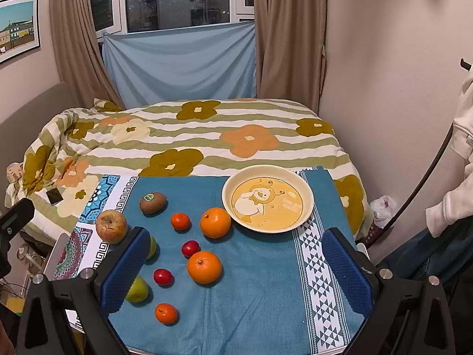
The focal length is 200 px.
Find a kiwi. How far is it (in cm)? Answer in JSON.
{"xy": [153, 202], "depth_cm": 41.9}
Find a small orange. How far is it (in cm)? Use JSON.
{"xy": [167, 313], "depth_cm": 24.6}
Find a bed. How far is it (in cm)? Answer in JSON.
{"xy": [201, 131], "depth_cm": 106.3}
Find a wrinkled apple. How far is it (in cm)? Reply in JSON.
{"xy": [111, 226], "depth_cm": 33.6}
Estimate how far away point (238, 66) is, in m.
1.494
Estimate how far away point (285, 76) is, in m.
1.403
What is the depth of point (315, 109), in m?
1.490
